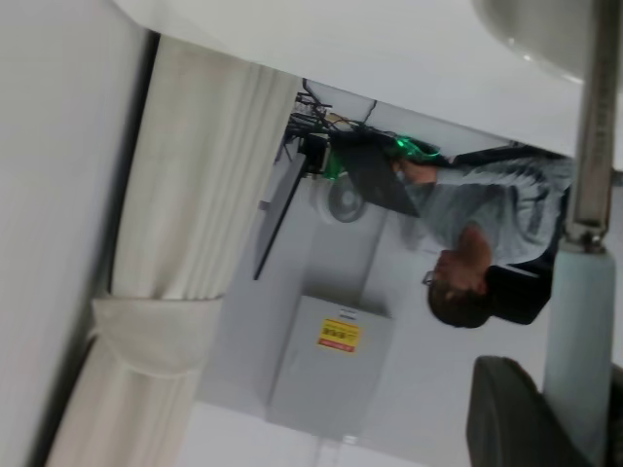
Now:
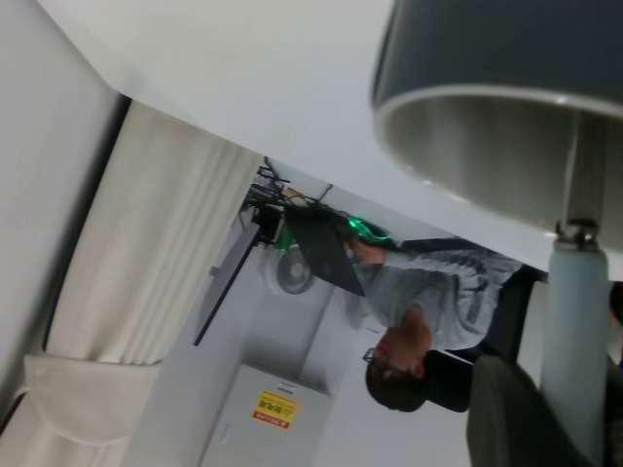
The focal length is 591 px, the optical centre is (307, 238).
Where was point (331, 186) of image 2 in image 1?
[375, 103]
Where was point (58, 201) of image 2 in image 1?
[103, 147]
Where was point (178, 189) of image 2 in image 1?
[218, 122]
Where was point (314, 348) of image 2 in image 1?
[373, 274]
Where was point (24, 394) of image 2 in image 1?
[96, 336]
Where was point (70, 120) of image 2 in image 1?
[102, 61]
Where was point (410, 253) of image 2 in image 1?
[463, 168]
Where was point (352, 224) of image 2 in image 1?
[400, 143]
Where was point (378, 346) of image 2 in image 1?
[436, 269]
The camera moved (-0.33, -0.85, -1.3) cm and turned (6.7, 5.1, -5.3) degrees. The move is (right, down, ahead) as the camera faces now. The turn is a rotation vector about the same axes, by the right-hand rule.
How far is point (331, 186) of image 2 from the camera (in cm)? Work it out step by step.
Same point in image 1: (375, 103)
Lens distortion: small
Without the rotation = (375, 103) rotated by (-6.7, -5.1, 5.3) degrees = (330, 179)
Parallax in y = 179 − 186 = -7 px, too small to triangulate
Depth by eye ≈ 125.9 cm
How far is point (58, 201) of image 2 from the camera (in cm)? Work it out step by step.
Same point in image 1: (103, 147)
Lens distortion: small
Without the rotation = (103, 147) rotated by (-6.7, -5.1, 5.3) degrees = (52, 194)
Parallax in y = 194 − 201 = -7 px, too small to triangulate
Depth by eye ≈ 70.9 cm
